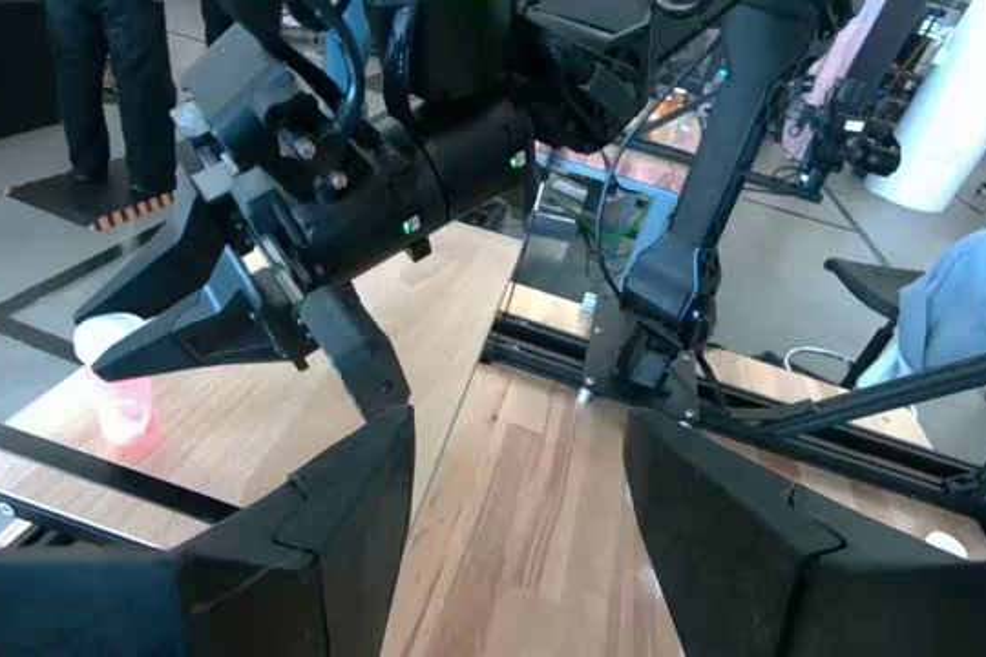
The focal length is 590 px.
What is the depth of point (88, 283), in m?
1.961
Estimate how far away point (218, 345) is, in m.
0.243
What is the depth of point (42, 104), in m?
2.853
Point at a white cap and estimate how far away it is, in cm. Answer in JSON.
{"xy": [104, 329], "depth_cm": 24.8}
